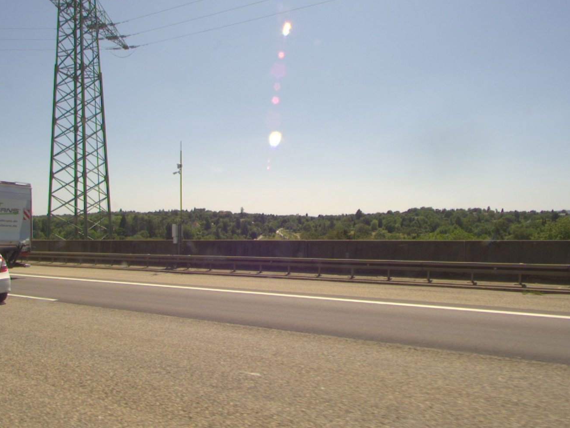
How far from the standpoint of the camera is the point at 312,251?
699 inches

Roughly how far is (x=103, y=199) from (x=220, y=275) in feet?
177

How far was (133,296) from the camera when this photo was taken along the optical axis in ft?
36.0

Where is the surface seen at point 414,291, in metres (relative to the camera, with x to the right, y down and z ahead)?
(3.90, 2.26, 13.07)

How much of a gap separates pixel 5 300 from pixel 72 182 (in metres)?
55.6

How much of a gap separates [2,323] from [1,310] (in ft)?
5.36

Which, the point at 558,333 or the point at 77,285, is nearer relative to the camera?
the point at 558,333

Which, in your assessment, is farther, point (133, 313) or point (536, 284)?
point (536, 284)

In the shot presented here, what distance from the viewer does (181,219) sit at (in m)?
20.7

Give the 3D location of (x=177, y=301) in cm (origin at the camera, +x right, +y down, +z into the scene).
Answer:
(-265, 206, 1020)

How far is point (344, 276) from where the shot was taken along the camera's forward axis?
16.3 metres

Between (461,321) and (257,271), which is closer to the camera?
(461,321)

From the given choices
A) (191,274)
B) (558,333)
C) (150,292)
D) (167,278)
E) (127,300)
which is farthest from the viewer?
(191,274)

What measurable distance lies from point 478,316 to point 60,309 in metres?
8.83

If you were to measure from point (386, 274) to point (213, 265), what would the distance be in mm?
8166

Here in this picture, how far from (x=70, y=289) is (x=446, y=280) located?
1224cm

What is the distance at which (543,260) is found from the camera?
552 inches

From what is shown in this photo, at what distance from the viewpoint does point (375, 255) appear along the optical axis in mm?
16501

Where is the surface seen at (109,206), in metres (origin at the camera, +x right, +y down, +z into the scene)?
(-27.31, -1.08, 64.58)

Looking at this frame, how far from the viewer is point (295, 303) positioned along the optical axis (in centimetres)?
1024

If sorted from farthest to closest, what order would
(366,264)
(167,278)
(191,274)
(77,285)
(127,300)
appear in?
(191,274), (167,278), (366,264), (77,285), (127,300)

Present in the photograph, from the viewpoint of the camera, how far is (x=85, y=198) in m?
58.8

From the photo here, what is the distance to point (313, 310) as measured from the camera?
30.5 ft
